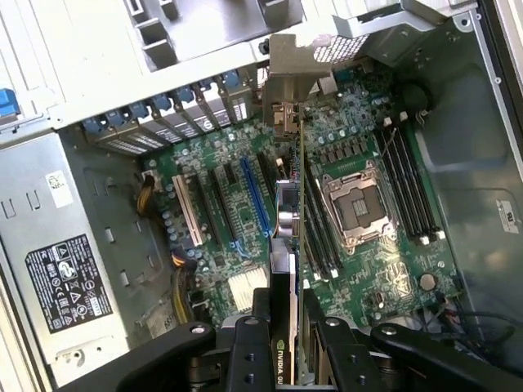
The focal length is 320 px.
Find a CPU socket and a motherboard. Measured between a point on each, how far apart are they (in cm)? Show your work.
CPU socket: pixel (353, 199), depth ≈ 38.7 cm
Motherboard: pixel (377, 257), depth ≈ 39.2 cm
Gap across the image ≈ 7.7 cm
Depth gap = 39.2 − 38.7 = 0.5 cm
Distance = √(gap across the image² + depth gap²) = √(7.7² + 0.5²) = 7.7 cm
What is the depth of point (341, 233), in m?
0.388
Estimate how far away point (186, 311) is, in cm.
31.1
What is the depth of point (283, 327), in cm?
14.1
